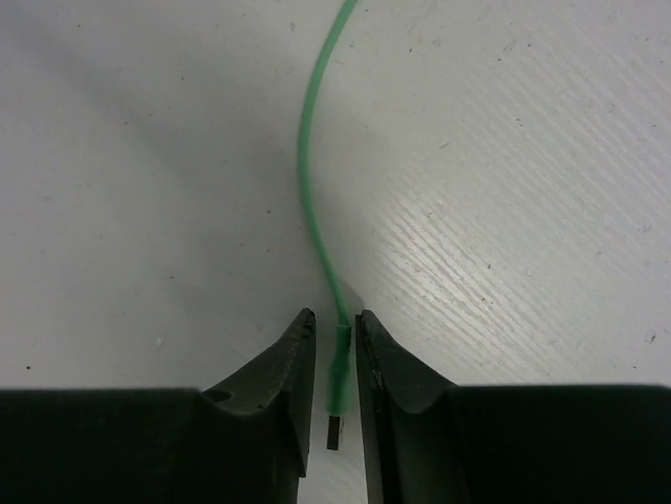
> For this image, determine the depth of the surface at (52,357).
about 15.3 centimeters
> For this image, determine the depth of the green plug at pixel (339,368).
about 15.2 centimeters
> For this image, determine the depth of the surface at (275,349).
about 10.4 centimeters
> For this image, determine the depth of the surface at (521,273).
about 14.9 centimeters
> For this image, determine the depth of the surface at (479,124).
about 14.4 centimeters
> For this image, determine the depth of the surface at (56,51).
about 14.2 centimeters
